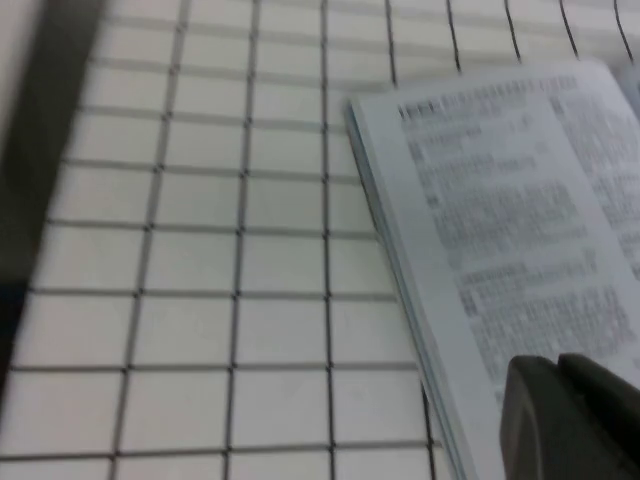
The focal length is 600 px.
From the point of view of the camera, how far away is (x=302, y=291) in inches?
13.67

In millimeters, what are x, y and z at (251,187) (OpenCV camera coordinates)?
(-45, -35, 384)

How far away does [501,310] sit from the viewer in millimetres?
359

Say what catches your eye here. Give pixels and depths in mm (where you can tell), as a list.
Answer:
- book (510, 230): 393 mm
- dark strip (40, 131)

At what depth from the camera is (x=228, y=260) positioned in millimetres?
352

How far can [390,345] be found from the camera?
0.337m

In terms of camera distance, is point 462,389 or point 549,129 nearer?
point 462,389

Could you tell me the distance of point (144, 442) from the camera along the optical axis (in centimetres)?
29.0

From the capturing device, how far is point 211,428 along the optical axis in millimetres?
298

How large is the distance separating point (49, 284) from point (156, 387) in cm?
8.4

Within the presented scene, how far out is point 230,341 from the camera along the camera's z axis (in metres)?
0.324

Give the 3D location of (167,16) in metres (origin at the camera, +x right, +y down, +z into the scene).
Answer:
(-0.115, -0.169, 0.450)

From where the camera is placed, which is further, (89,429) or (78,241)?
(78,241)

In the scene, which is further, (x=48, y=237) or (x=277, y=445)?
(x=48, y=237)

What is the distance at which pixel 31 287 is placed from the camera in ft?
1.063

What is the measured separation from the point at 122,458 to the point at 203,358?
6.1 cm

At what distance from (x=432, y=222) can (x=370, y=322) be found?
85 millimetres

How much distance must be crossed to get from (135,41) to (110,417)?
0.269 metres
